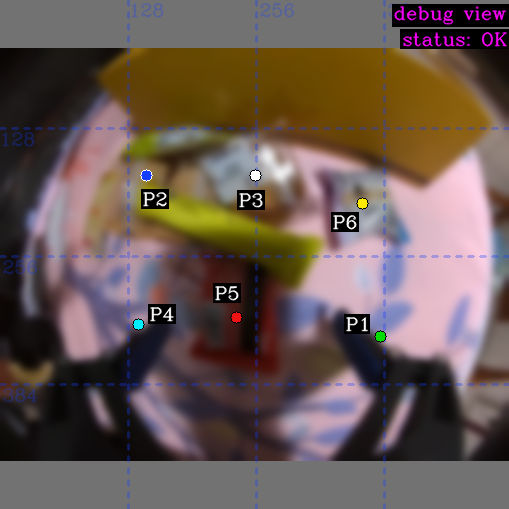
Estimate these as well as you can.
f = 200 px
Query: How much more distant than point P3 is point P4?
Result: It's 35 mm farther away.
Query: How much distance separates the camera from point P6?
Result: Point P6 sits about 121 mm away.
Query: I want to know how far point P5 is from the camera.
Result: Somewhere near 118 mm.
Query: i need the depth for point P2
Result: Somewhere near 136 mm.
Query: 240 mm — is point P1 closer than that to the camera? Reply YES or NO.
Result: YES
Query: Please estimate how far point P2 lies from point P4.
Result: It's about 133 mm.
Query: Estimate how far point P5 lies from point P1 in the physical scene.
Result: About 114 mm apart.
